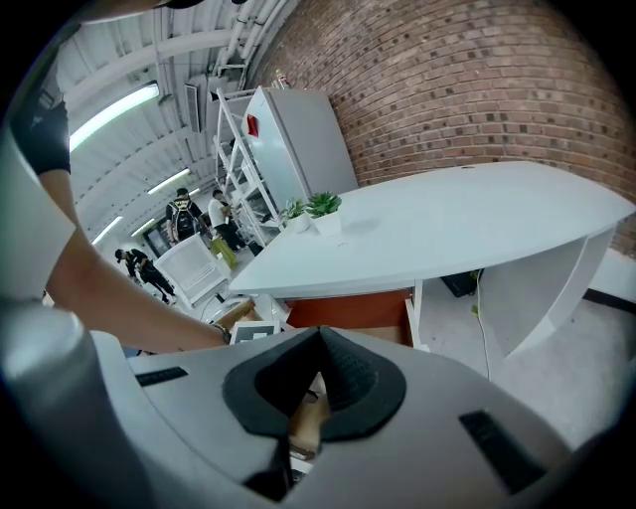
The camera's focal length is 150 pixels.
Along the viewing direction, how far away is the surface at column 272, row 141, in centimeters?

81.4cm

depth from camera for the surface at column 215, row 264
In centimeters, please.

121.0cm

checking depth order, the surface at column 206, row 311 or the surface at column 354, row 160 nearer the camera?

the surface at column 354, row 160

how far away is the surface at column 401, row 125 from the camera in this shot
In centimeters, please.

72.5cm

Compute the depth of the surface at column 282, row 133 in camera coordinates. In centimeters, please.

74.0cm

How far is the surface at column 299, row 158 from me, looking through this camera, in centimeters?

84.0cm

